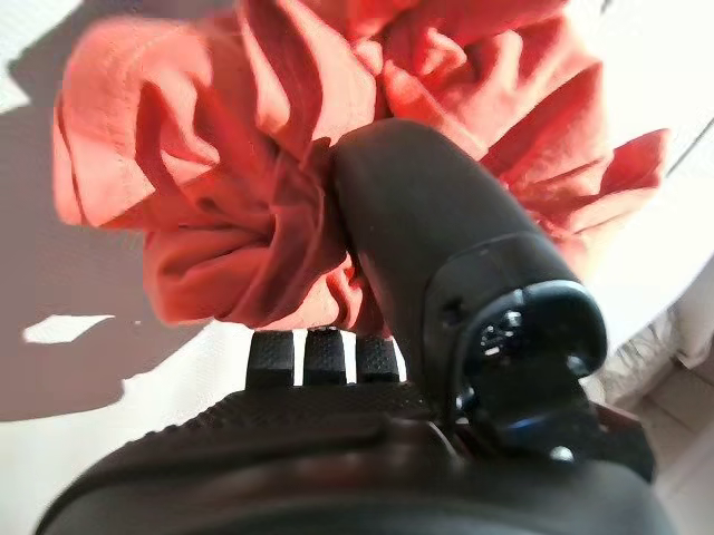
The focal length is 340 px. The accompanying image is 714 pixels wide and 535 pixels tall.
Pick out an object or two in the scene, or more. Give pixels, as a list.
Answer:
- red cloth (223, 211)

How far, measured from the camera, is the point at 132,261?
24.7 centimetres

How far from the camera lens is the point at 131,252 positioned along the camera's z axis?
0.797ft

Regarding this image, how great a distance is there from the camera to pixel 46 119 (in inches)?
7.15
